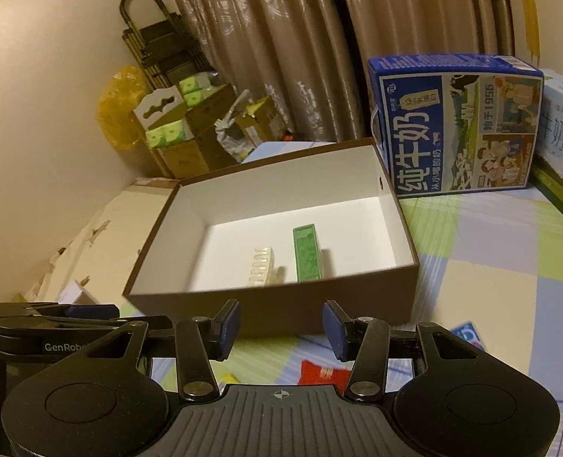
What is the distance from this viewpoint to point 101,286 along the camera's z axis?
0.996m

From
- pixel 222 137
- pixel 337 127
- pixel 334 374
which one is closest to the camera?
pixel 334 374

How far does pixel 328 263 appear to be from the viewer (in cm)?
41.3

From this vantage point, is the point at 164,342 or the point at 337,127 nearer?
the point at 164,342

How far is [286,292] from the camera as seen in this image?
0.268 metres

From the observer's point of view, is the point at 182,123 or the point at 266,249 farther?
the point at 182,123

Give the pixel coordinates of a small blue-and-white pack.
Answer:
(468, 335)

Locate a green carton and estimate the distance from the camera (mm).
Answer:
(308,252), 365 mm

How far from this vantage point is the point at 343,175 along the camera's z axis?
1.499 feet

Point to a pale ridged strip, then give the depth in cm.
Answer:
(260, 267), 38.8 cm

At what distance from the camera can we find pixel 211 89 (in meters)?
1.356

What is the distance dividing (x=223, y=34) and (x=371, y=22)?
961 millimetres

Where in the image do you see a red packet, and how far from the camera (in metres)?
[322,373], 0.282 metres

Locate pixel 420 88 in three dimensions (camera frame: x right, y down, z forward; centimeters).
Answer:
(18.9, -19.3, 32.0)

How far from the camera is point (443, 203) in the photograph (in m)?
0.429

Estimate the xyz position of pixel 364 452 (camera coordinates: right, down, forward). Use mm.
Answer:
(15, 39, 37)

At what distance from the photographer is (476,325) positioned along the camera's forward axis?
272mm

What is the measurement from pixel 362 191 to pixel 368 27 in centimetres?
112.1

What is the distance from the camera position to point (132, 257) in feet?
3.526

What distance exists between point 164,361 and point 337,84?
151.4 cm

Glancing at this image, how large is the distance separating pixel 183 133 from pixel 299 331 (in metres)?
1.059
